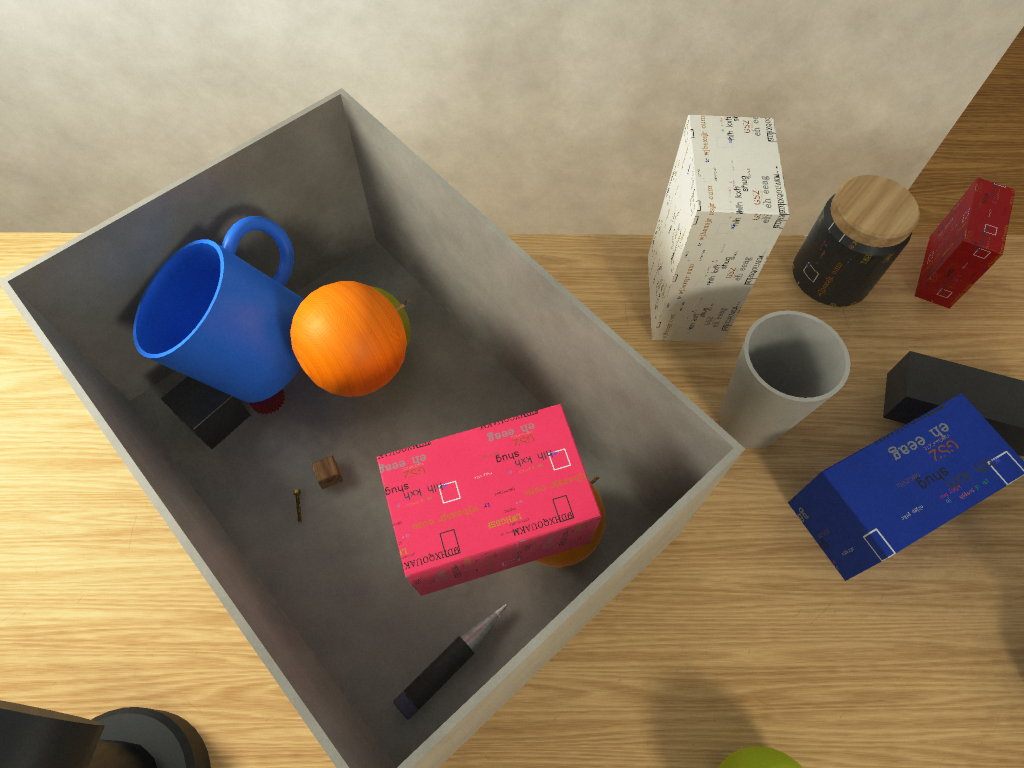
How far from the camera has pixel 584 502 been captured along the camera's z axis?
0.40 m

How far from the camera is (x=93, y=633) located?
1.696 ft

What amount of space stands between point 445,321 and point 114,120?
67.8 centimetres

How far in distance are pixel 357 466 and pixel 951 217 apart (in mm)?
559

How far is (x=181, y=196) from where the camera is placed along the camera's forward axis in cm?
49.6

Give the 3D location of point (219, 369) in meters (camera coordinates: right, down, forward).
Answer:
(-0.198, -0.010, 0.495)

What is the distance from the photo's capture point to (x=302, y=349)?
18.92 inches

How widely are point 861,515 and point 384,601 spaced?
337mm

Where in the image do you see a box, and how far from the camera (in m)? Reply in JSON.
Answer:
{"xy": [966, 243], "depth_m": 0.590}

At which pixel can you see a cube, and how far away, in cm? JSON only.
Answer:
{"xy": [206, 410], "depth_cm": 55.2}

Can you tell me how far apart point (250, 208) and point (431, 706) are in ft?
1.25

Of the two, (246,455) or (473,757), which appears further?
(246,455)

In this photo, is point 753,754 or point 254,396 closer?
point 753,754

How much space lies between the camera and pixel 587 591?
0.37m

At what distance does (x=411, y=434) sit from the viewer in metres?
0.59

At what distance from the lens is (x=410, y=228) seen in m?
0.59

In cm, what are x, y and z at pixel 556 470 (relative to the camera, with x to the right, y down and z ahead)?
(2.5, 4.9, 41.2)

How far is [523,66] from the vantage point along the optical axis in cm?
92.5

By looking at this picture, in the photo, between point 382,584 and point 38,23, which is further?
point 38,23
